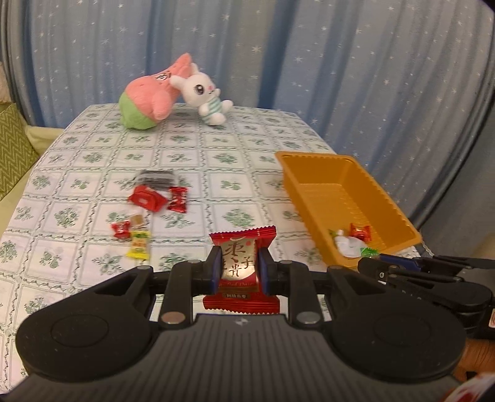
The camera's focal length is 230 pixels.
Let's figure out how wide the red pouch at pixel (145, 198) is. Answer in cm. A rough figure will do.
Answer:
Approx. 4 cm.
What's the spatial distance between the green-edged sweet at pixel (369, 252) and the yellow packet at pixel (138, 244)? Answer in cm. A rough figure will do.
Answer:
Approx. 29 cm.
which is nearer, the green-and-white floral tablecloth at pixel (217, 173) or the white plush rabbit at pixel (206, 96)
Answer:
The green-and-white floral tablecloth.
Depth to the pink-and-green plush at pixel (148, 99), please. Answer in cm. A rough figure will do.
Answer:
Approx. 49 cm.
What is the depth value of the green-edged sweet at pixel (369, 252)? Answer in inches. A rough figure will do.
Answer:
Approx. 8 in.
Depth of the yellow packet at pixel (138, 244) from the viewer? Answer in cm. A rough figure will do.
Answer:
Approx. 30 cm.
